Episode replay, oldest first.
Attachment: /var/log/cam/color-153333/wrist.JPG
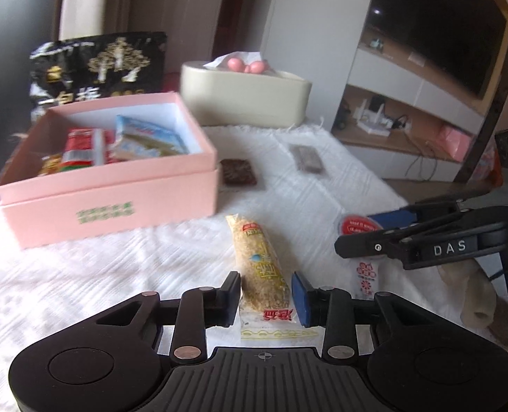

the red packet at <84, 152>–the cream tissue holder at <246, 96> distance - 11.0 inches
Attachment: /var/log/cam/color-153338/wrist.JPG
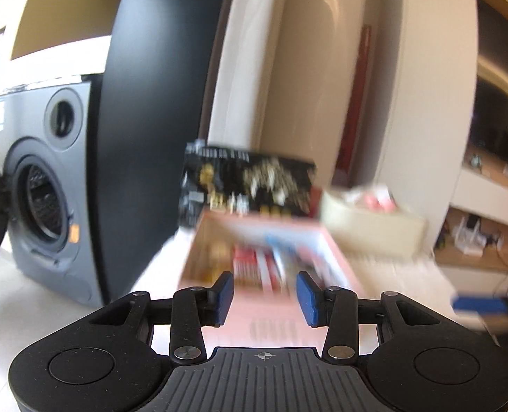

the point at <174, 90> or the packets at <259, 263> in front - the packets at <259, 263>
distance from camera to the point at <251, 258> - 12.6 inches
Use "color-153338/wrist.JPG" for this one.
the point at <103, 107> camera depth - 23.5 inches
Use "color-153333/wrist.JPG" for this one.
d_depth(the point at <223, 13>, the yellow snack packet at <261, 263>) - 32.1 inches
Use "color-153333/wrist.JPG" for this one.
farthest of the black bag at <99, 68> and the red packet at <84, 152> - the black bag
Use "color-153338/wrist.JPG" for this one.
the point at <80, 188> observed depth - 25.7 inches
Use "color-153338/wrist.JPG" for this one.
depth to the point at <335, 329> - 2.8 inches
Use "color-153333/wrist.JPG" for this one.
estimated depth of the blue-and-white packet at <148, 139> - 10.1 inches
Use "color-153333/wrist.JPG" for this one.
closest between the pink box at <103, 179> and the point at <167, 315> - the point at <167, 315>
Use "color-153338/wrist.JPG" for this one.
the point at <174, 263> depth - 14.6 inches
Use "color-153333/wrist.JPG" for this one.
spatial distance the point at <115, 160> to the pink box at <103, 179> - 2.1 inches
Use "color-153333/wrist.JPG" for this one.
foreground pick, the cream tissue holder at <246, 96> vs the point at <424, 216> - the point at <424, 216>
